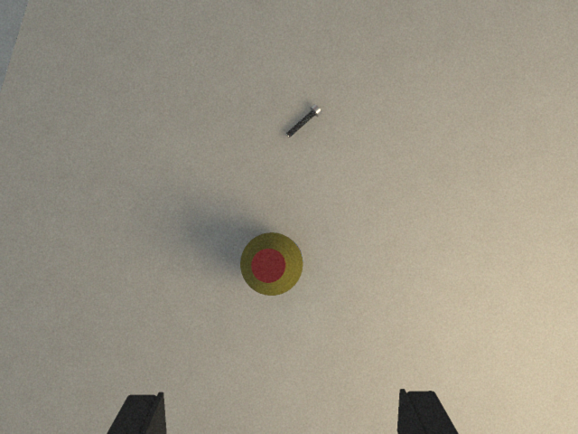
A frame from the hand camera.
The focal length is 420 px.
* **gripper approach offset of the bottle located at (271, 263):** 0.237 meters.
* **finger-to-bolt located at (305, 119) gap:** 0.410 meters.
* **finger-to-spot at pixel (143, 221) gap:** 0.420 meters.
